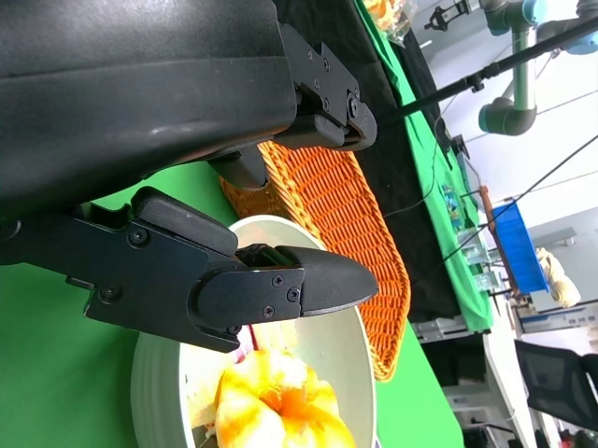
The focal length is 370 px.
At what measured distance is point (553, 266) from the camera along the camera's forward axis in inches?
40.48

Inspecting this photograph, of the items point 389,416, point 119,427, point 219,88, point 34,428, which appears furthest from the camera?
point 389,416

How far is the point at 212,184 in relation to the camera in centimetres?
35.7

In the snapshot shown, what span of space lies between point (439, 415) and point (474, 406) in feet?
2.49

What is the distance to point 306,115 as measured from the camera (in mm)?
111

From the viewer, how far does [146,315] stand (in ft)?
0.24

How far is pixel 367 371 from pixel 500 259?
0.93 m

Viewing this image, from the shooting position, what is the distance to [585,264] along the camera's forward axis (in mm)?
1242

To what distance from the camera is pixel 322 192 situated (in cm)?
46.5

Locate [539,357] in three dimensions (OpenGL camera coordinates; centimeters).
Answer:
(117.7, -66.8, -181.8)

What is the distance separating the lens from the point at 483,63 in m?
1.57

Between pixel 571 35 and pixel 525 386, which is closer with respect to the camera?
pixel 571 35

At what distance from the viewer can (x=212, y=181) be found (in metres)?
0.36

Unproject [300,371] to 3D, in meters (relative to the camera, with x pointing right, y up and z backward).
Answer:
(-0.003, -0.103, -0.256)

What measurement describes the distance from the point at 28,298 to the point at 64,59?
0.21 metres

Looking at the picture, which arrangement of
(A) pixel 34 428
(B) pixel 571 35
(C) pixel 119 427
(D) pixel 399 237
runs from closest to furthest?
1. (A) pixel 34 428
2. (C) pixel 119 427
3. (B) pixel 571 35
4. (D) pixel 399 237

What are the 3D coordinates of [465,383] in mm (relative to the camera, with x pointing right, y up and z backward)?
(618, -610, -1399)

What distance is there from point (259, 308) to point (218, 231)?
20mm

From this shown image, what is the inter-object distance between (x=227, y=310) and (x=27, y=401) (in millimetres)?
178

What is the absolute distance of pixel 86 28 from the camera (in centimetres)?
4.7

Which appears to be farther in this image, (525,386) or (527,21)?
(525,386)

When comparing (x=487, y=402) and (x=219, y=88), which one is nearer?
(x=219, y=88)
